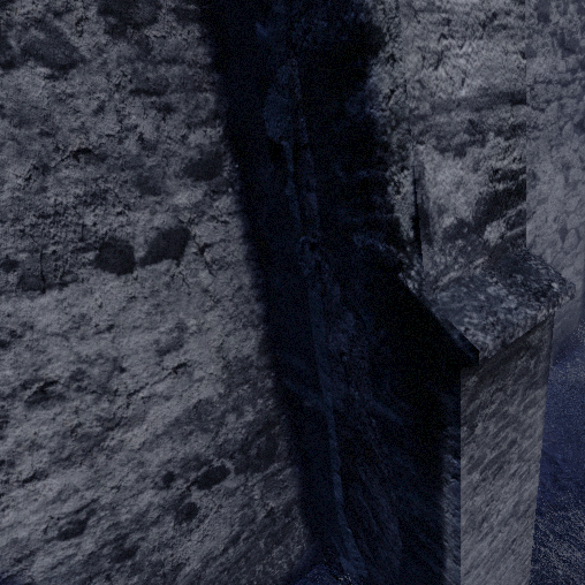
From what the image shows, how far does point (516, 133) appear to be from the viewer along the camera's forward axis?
4.35ft

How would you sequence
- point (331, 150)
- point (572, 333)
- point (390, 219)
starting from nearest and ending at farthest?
point (390, 219), point (331, 150), point (572, 333)

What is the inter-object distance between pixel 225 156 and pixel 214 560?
2.37m

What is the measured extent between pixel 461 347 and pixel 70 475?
1775 millimetres

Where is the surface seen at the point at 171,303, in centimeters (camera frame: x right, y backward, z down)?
(-61, -180, 5)

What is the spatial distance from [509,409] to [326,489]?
1.33m

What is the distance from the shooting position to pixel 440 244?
3.88ft

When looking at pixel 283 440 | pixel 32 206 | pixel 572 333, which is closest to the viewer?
pixel 32 206

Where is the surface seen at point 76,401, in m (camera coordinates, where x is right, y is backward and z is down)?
(-0.99, -1.63, 0.50)

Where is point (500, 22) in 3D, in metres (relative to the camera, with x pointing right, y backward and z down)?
(0.65, -1.19, -0.85)

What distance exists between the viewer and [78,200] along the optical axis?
149 cm

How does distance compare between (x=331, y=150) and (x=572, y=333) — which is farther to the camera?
(x=572, y=333)

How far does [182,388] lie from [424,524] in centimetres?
127

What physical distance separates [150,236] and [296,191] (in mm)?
709

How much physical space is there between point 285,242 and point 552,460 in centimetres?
333

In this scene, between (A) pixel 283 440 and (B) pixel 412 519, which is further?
(A) pixel 283 440

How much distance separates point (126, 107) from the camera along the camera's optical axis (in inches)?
60.2

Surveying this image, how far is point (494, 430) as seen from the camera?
1395 mm

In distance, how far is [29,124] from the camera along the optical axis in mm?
1354

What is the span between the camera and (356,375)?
164 centimetres

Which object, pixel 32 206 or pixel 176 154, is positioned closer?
pixel 32 206

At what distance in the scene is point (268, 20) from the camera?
1.36 metres

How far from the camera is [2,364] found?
4.75ft
